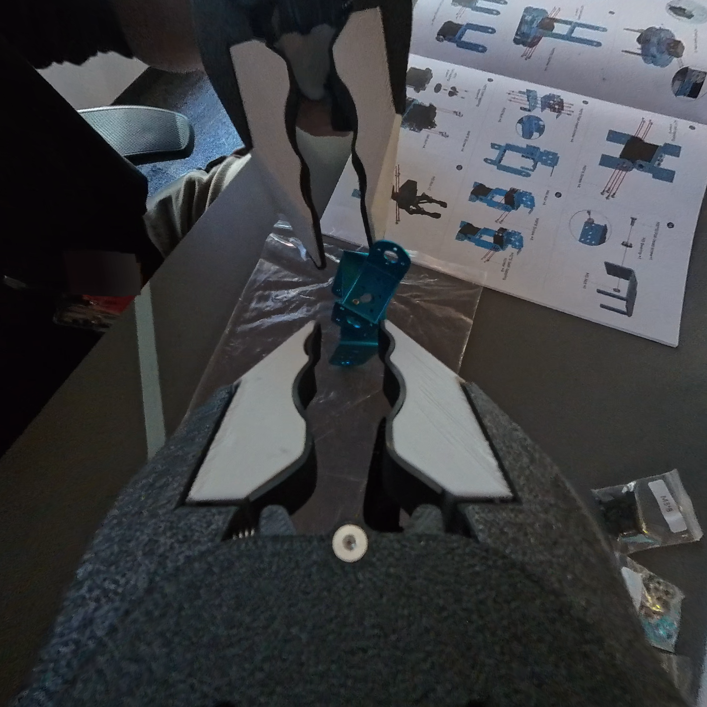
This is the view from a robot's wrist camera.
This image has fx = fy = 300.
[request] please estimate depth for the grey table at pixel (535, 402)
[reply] approx. 21.2 cm
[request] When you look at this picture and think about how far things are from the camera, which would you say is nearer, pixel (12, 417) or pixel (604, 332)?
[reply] pixel (604, 332)
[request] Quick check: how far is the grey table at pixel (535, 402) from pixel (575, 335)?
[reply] approx. 6.1 cm
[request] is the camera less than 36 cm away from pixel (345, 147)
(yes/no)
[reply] yes
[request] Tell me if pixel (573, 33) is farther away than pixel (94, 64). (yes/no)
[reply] no
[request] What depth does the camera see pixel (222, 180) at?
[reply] approx. 40.4 cm
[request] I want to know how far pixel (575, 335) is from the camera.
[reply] approx. 22.3 cm
